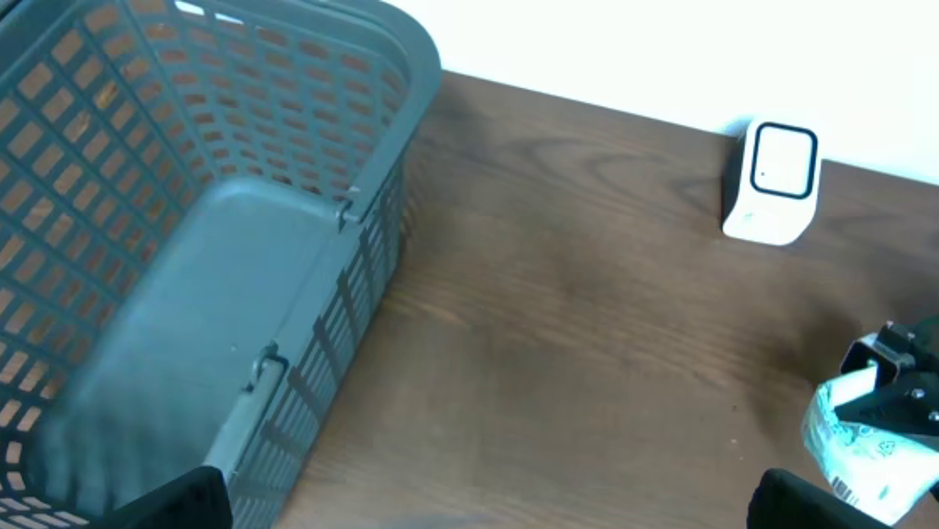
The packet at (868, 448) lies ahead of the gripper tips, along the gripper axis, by 23.6 centimeters.
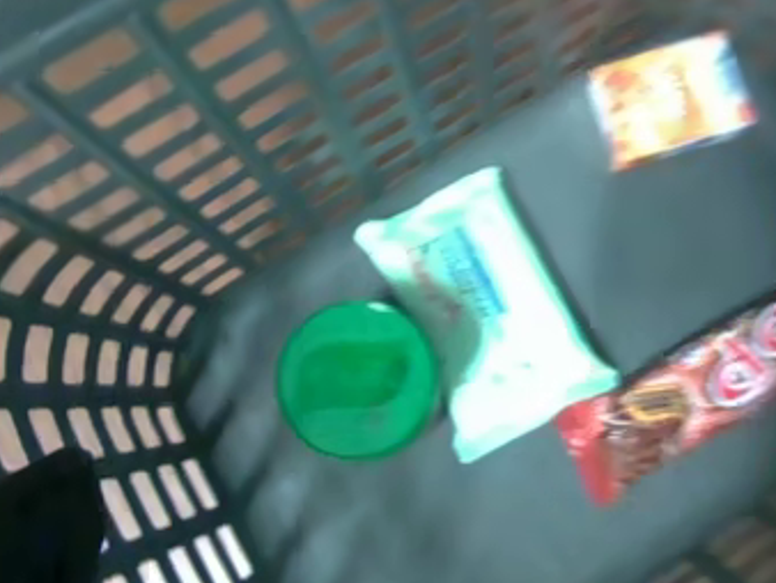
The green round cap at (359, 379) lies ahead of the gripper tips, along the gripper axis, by 17.6 centimeters.
